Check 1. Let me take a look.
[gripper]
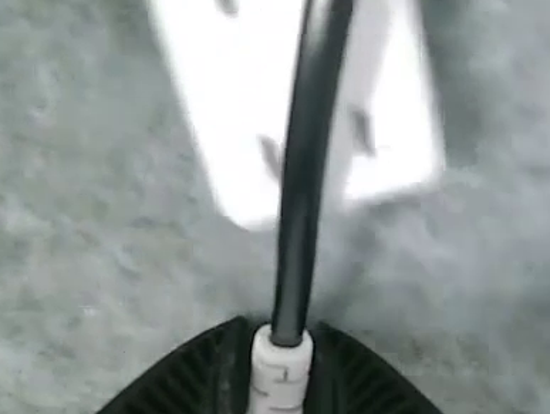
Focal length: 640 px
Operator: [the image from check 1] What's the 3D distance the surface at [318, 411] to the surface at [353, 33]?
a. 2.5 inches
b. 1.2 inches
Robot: a. 2.5 inches
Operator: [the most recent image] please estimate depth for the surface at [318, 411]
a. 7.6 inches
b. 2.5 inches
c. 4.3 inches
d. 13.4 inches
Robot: c. 4.3 inches
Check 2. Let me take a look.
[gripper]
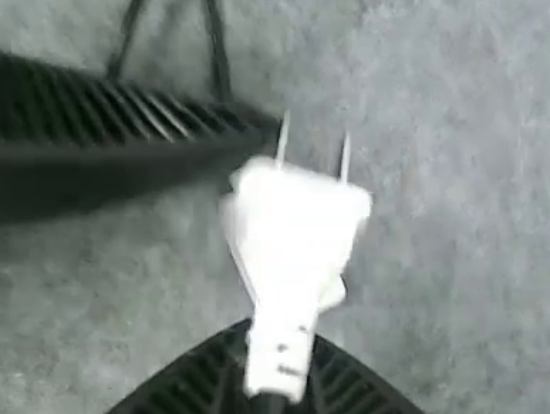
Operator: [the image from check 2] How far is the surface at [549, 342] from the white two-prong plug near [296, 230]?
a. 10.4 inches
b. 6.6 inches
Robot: b. 6.6 inches
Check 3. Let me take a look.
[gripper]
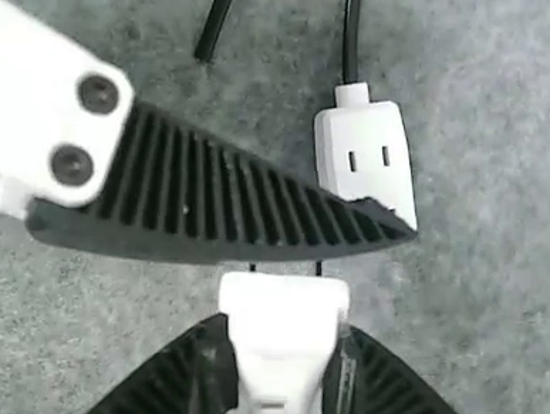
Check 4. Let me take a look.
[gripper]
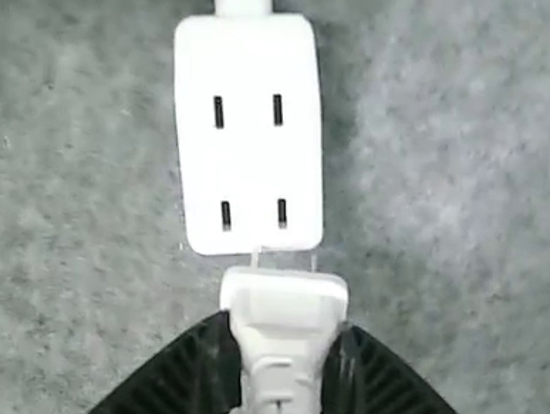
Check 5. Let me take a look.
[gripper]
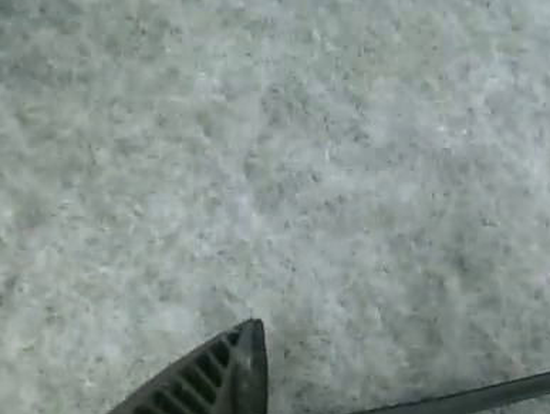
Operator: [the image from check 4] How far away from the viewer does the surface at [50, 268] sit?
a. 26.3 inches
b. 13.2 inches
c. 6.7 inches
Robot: c. 6.7 inches
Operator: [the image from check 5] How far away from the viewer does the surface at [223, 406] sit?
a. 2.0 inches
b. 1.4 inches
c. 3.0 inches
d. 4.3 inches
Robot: d. 4.3 inches
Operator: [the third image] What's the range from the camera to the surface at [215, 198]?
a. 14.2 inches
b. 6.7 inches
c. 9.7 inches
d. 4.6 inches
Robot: d. 4.6 inches
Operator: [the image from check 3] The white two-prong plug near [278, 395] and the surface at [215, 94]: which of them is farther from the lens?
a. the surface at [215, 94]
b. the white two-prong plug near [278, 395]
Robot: a. the surface at [215, 94]
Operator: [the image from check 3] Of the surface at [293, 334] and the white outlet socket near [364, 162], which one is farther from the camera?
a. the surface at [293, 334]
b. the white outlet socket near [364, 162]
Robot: b. the white outlet socket near [364, 162]
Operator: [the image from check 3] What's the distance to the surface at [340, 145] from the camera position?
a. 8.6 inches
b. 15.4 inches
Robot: a. 8.6 inches
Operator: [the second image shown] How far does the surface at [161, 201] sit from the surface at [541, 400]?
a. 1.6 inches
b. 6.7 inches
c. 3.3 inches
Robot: b. 6.7 inches
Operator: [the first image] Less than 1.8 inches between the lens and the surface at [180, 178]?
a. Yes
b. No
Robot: b. No
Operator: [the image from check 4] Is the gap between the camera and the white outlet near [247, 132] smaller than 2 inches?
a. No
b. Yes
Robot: a. No
